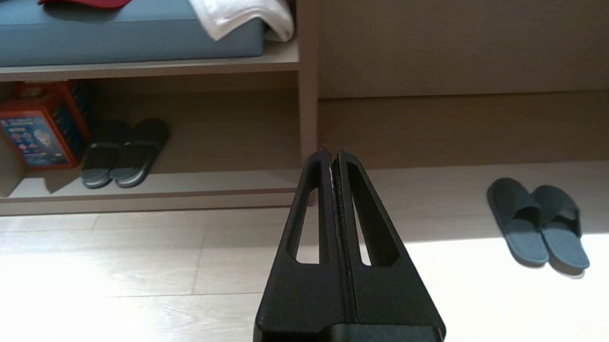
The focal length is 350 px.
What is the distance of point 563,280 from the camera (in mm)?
799

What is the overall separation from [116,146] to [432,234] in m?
0.907

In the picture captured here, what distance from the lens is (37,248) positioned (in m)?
0.881

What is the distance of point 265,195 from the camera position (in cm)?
93.5

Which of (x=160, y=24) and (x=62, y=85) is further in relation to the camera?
(x=62, y=85)

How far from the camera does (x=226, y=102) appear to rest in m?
1.204

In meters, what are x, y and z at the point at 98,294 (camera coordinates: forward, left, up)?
(0.792, 0.474, -0.284)

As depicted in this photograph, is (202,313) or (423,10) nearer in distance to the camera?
(202,313)

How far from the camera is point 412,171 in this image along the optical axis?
1057 millimetres

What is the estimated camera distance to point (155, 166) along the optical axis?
0.988 meters

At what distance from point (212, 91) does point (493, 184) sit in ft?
3.146

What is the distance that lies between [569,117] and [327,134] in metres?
0.851

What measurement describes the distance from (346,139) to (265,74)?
0.363 meters

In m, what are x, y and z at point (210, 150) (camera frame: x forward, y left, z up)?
(1.032, 0.280, 0.060)

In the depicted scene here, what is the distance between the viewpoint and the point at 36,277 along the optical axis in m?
0.821

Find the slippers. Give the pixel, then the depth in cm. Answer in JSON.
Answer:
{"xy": [539, 230], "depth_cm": 87.8}

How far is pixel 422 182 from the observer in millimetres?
1024

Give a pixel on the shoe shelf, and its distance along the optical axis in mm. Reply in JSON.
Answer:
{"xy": [210, 184], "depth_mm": 937}

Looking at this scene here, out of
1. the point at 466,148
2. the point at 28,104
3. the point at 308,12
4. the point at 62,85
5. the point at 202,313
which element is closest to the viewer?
the point at 308,12
